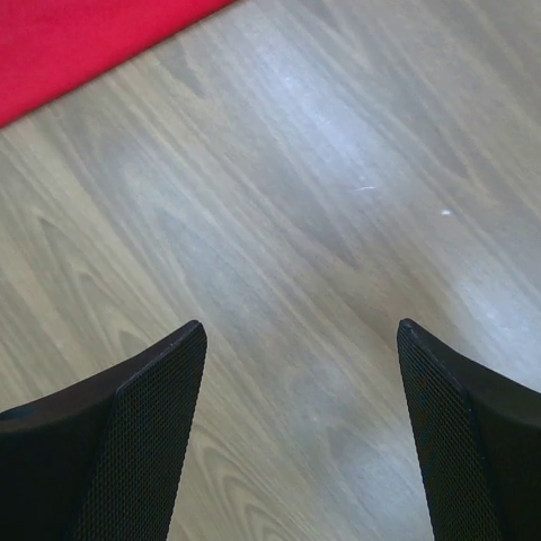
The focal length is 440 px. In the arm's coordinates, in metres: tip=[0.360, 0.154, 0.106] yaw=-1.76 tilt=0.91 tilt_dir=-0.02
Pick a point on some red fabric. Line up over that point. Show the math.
Red fabric: pixel (21, 51)
Spot straight below the gripper: (339, 312)
Gap right in the image ~ -0.200 m
Gap up in the image ~ 0.163 m
Image right, in the arm's axes = (cos(yaw), sin(yaw)) = (cos(-1.76), sin(-1.76)) = (-0.188, -0.982)
Image up, in the arm's axes = (-sin(yaw), cos(yaw)) = (0.982, -0.188)
Move = gap right * image right + gap up * image up = -0.200 * (-0.188, -0.982) + 0.163 * (0.982, -0.188) = (0.198, 0.166) m
New position = tip + move = (0.360, 0.154) + (0.198, 0.166) = (0.558, 0.320) m
Distance to move = sqrt(0.198**2 + 0.166**2) = 0.258 m
Already lined up (within 0.02 m)? 0.258 >= 0.02, so no
